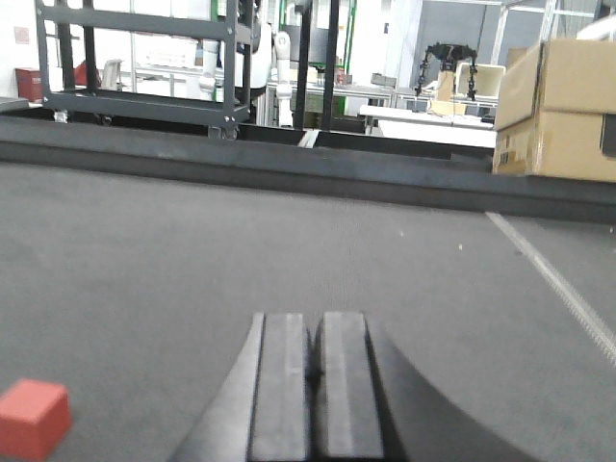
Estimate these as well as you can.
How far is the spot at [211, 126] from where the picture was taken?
162.4 cm.

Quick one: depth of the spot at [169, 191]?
90.2 cm.

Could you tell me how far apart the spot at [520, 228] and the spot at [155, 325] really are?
67.0 cm.

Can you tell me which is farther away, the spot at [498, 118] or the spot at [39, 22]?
The spot at [39, 22].

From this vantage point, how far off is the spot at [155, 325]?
48.1 cm.

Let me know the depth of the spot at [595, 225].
92.7 cm.

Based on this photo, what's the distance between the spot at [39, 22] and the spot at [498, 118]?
145.1 cm.

